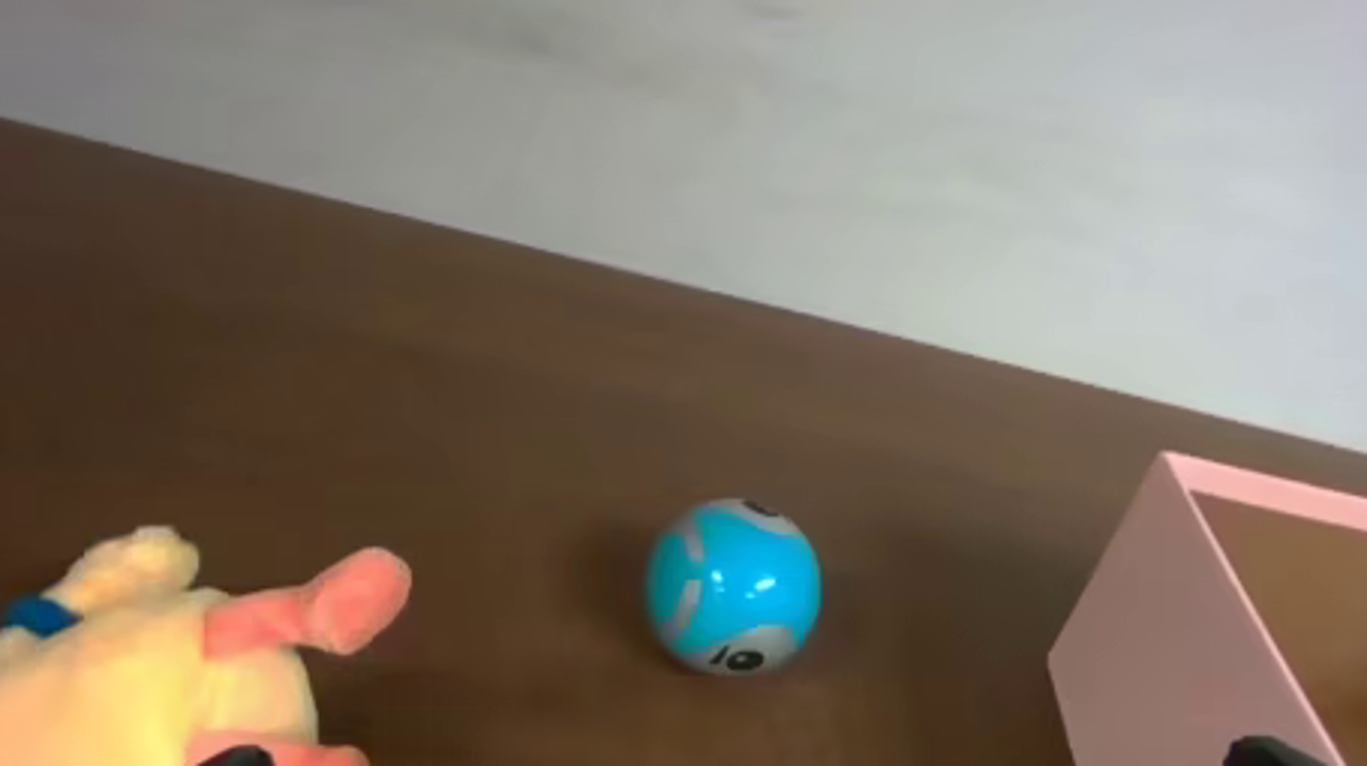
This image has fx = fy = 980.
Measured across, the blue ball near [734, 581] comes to 5.7 cm.
